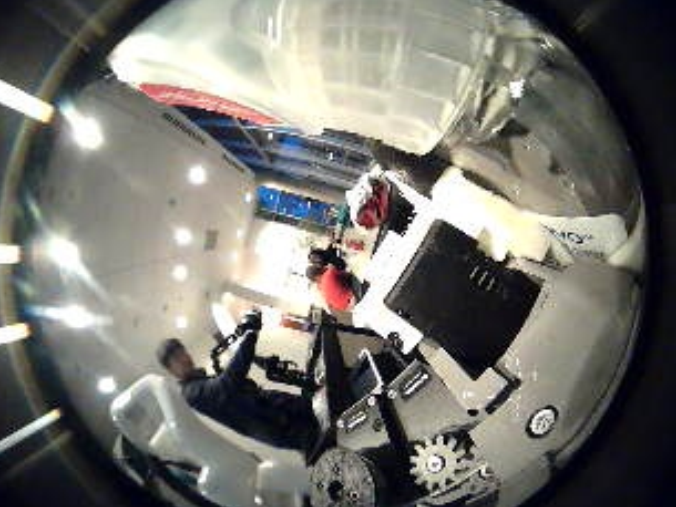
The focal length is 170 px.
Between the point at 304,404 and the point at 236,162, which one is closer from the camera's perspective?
the point at 304,404

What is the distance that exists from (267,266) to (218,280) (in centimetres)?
186.8

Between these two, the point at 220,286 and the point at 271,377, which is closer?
the point at 271,377

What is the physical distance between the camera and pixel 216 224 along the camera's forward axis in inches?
166.16

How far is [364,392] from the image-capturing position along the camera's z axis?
0.706m

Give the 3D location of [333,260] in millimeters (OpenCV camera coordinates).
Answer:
(-66, 99, 2492)

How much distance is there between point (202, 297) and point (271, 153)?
190.50 inches

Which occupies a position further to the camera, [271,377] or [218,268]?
[218,268]

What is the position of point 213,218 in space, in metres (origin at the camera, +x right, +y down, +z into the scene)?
(-3.527, -1.000, 4.065)

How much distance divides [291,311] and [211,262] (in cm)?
325.1

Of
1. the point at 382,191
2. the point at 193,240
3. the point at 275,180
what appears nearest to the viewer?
the point at 382,191

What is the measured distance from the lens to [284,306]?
599.0 centimetres

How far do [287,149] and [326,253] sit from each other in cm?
349.9

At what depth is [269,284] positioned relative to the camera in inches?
238.72

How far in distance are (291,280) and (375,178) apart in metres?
5.470

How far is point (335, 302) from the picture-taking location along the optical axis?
6.109ft

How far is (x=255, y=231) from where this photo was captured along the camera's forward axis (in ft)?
20.495

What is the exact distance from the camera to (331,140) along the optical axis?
10.159ft

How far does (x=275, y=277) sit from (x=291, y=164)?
13.212 feet

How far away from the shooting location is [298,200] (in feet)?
20.647

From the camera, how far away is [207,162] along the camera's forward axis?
10.439 feet

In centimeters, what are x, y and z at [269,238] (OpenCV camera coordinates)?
(-267.9, -60.2, 628.3)

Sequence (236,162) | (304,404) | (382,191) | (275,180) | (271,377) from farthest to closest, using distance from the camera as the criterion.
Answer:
1. (275,180)
2. (236,162)
3. (382,191)
4. (271,377)
5. (304,404)
